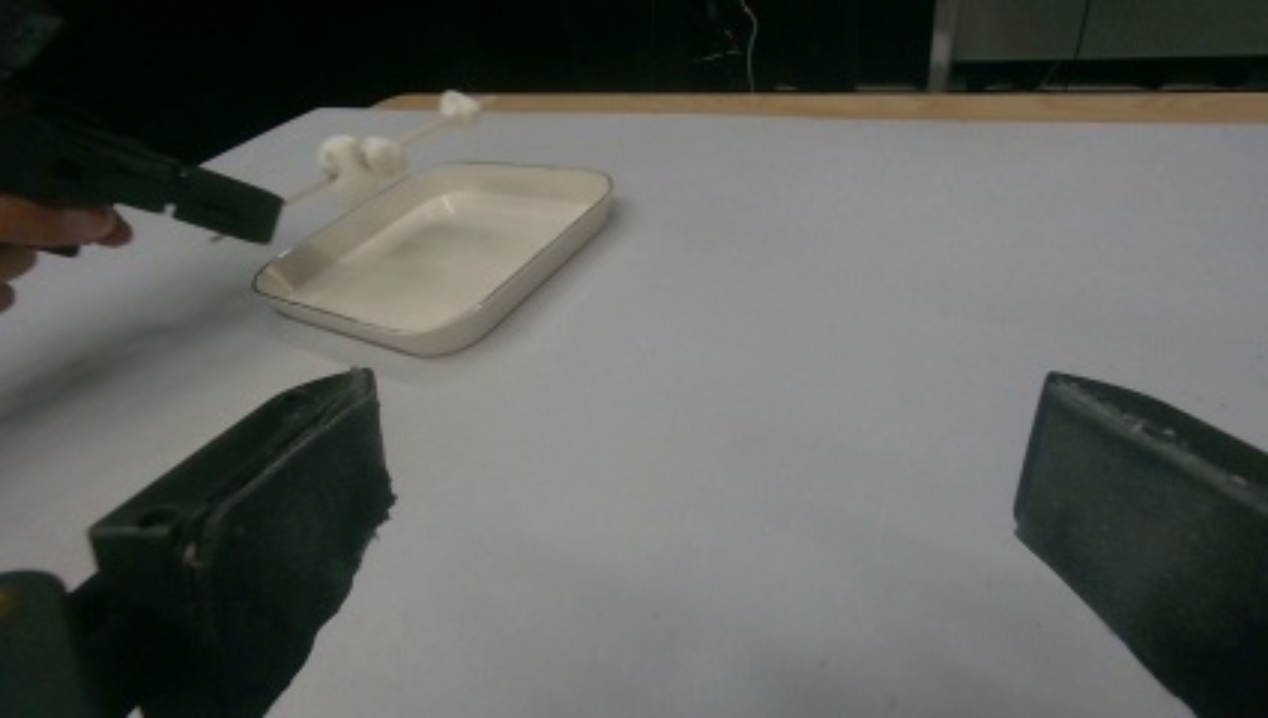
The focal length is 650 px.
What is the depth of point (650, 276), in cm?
29.4
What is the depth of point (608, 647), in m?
0.163
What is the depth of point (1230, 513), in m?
0.062
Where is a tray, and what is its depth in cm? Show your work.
Location: (417, 273)
Edges: (329, 328), (583, 171)
Span in pixels = √((583 - 329)² + (328 - 171)²) = 299 px
True span ≈ 15.6 cm
Distance from the camera = focal length · true span / span in pixels = 650 · 15.6 / 299 = 33.9 cm
